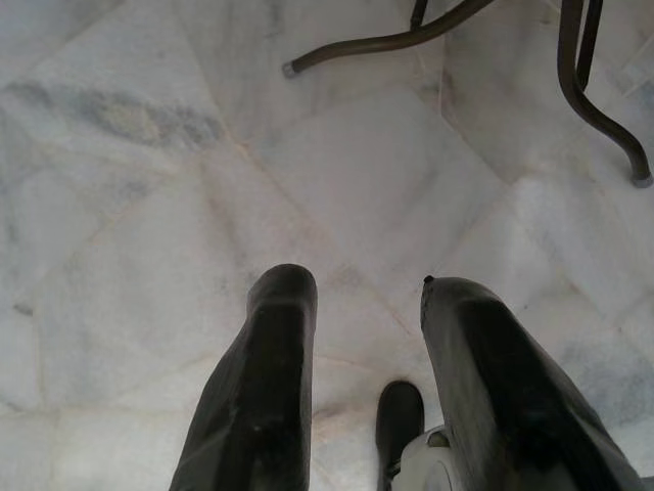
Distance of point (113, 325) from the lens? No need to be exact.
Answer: Approx. 67 centimetres
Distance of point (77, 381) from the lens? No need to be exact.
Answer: Approx. 65 centimetres
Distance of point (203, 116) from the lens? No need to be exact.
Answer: Approx. 73 centimetres
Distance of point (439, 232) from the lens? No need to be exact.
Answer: Approx. 69 centimetres
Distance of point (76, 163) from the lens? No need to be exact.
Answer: Approx. 71 centimetres
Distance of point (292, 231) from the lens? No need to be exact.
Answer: Approx. 69 centimetres
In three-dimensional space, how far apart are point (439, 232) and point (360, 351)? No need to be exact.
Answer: Approx. 23 centimetres
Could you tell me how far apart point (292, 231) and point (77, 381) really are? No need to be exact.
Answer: Approx. 41 centimetres
